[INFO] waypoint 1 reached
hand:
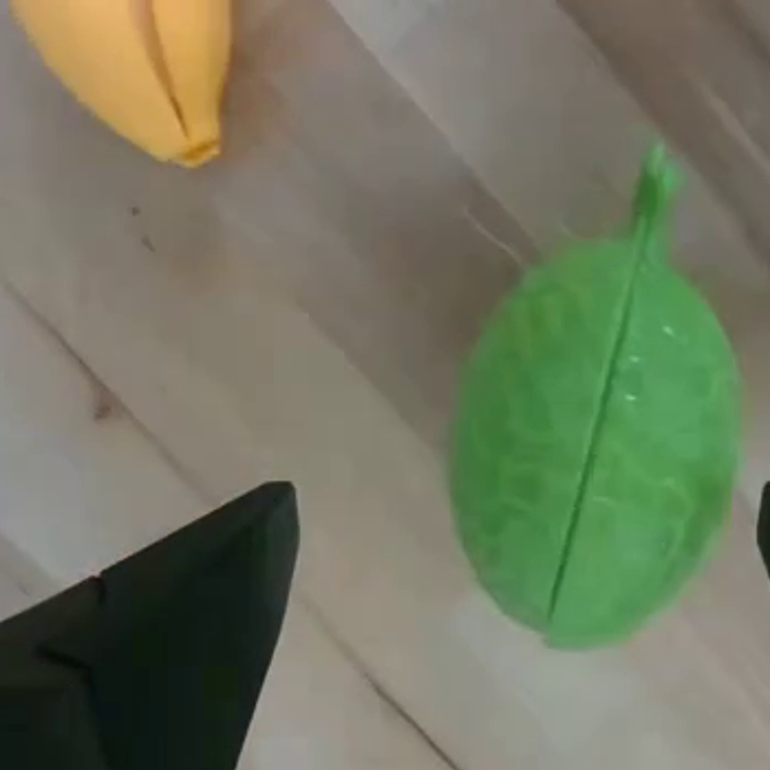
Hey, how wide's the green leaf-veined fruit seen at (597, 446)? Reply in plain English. About 4.6 cm, judging by the image.
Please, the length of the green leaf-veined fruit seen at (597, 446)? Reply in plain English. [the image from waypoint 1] Looks like 6.5 cm.
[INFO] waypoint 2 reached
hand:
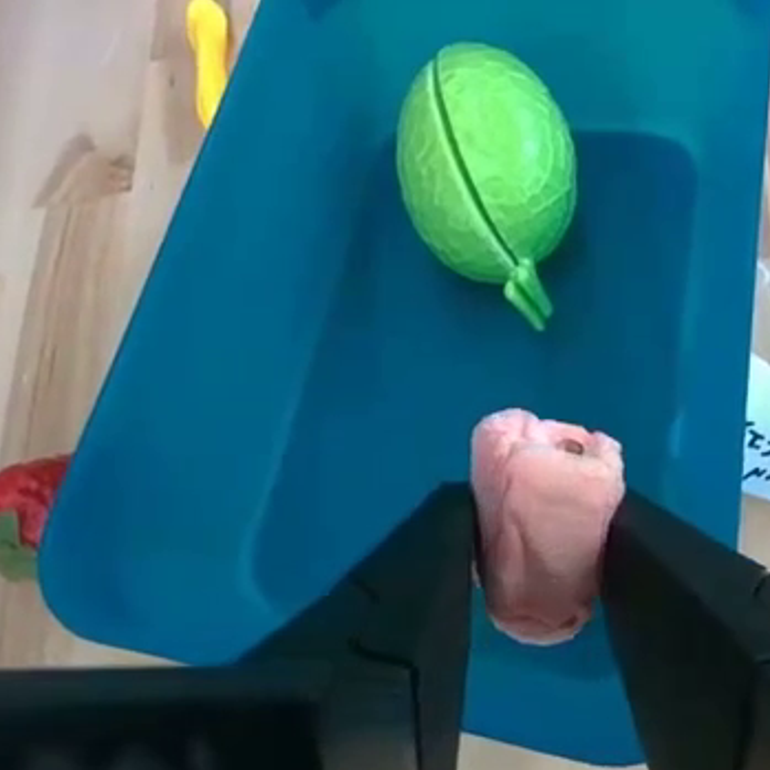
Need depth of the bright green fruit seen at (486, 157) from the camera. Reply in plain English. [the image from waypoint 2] It's 17.9 cm away.
